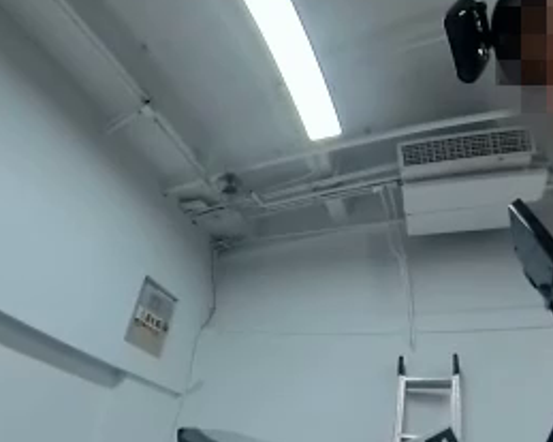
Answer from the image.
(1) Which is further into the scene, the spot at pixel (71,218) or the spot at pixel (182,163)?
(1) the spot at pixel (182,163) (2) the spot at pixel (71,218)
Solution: (1)
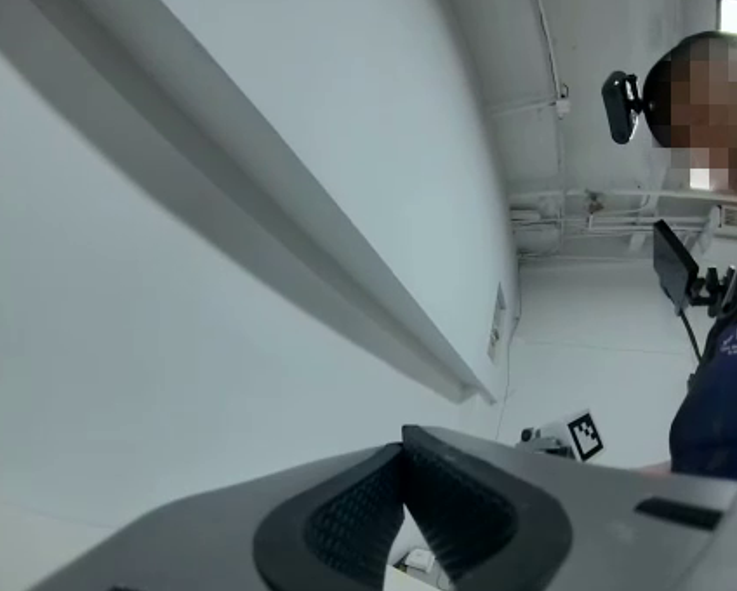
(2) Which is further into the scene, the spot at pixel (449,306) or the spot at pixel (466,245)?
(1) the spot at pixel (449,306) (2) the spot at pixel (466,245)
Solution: (2)
